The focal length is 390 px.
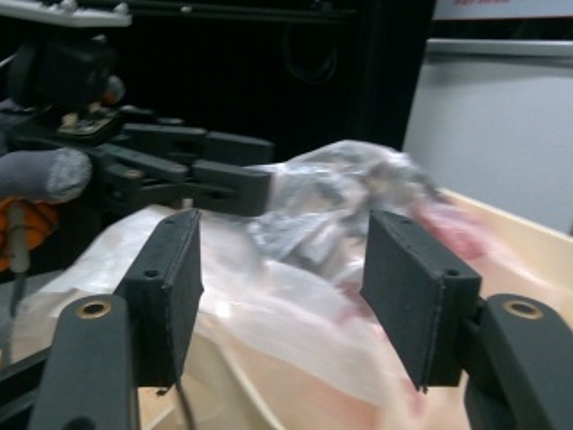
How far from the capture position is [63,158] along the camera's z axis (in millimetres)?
165

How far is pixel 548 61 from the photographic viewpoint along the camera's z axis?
1282 millimetres

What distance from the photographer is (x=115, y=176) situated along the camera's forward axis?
0.168m

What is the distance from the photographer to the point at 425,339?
0.259 feet

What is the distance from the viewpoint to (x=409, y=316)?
0.085 m

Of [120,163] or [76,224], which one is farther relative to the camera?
[76,224]

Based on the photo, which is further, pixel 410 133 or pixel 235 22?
pixel 410 133

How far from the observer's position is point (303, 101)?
1.562 m

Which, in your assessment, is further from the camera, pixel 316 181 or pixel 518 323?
pixel 316 181

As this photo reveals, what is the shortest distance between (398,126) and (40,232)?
4.713 feet

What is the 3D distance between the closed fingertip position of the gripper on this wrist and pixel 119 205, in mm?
98

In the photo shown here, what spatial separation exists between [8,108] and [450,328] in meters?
0.214

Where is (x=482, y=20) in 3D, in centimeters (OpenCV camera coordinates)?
(67.1, -66.9, 139.7)

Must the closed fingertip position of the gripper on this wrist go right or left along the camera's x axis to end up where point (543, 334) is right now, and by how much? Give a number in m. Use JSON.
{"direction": "right", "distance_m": 0.041}

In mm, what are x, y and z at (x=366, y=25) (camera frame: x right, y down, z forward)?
(281, -674, 1413)

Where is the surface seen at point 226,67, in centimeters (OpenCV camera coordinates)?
(-20.9, -51.1, 133.1)

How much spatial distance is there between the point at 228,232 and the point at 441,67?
5.352 ft

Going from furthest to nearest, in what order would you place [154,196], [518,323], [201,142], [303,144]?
[303,144], [201,142], [154,196], [518,323]

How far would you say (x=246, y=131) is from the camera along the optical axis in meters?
1.483

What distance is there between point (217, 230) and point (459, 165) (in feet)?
5.230

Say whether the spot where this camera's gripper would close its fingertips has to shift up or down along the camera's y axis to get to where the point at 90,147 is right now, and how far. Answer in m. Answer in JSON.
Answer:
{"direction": "up", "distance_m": 0.040}

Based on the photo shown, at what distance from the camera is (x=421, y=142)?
1722mm

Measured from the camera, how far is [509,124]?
141.3 centimetres

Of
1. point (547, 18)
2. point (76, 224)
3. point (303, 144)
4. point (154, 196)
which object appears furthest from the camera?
point (303, 144)

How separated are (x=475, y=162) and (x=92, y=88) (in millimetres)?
1582

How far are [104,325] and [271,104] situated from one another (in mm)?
1501

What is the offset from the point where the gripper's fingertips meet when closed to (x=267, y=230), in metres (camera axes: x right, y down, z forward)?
(-0.009, 0.001, 0.089)
